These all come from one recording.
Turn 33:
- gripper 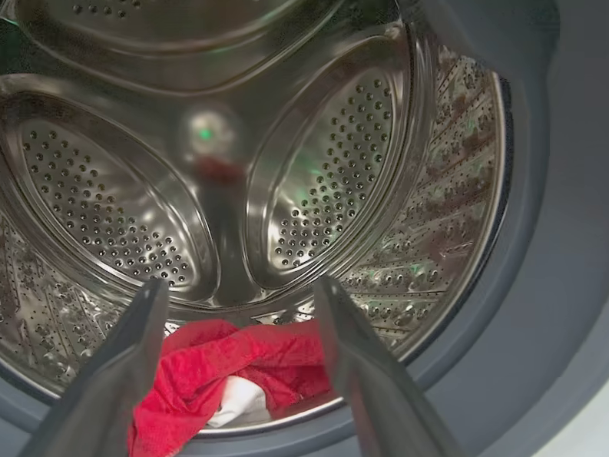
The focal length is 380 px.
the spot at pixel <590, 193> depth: 5.1 inches
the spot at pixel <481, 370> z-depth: 7.1 inches
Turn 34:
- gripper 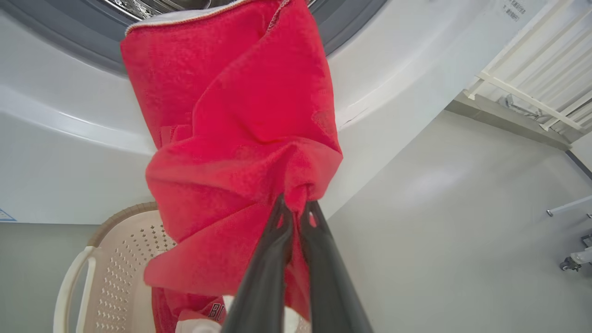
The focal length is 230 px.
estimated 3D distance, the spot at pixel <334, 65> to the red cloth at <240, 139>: 4.7 inches
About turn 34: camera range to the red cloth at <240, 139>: 6.3 inches
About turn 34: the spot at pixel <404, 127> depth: 10.7 inches
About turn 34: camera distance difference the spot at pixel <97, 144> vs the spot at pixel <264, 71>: 2.6 inches
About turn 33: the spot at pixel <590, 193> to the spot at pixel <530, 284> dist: 1.7 inches
